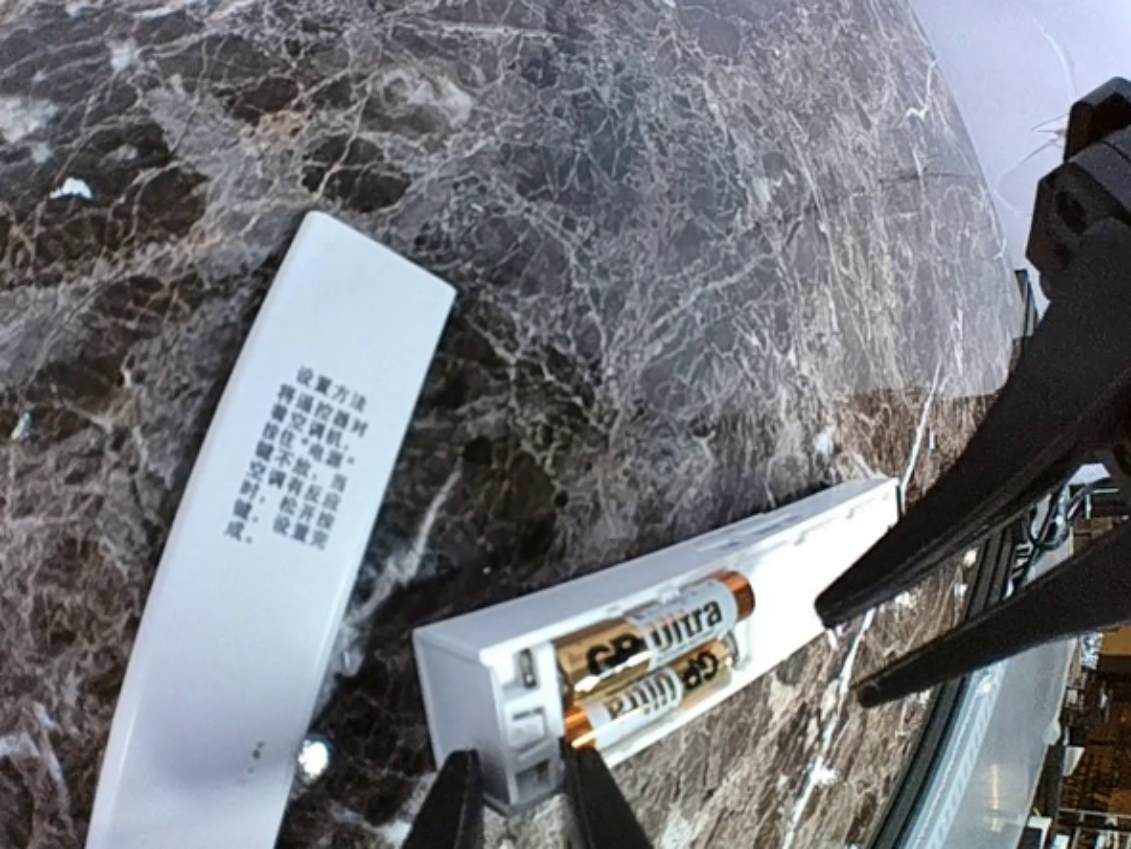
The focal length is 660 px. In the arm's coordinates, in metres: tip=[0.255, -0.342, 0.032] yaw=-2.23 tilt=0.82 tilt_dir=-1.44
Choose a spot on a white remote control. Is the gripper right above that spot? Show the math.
White remote control: pixel (288, 480)
Going straight down, the gripper lands at: (525, 774)
Error right in the picture ≈ -0.031 m
Error up in the picture ≈ 0.047 m
Picture right, in the arm's axes = (cos(yaw), sin(yaw)) = (cos(-2.23), sin(-2.23)) = (-0.612, -0.790)
Picture up, in the arm's axes = (-sin(yaw), cos(yaw)) = (0.790, -0.612)
Move = error right × picture right + error up × picture up = -0.031 × (-0.612, -0.790) + 0.047 × (0.790, -0.612) = (0.056, -0.004) m
Goal = tip + move = (0.255, -0.342) + (0.056, -0.004) = (0.311, -0.346) m
Length of the move = √(0.056² + (-0.004)²) = 0.056 m
Lined up (within 0.02 m)? 0.056 ≥ 0.02, so no
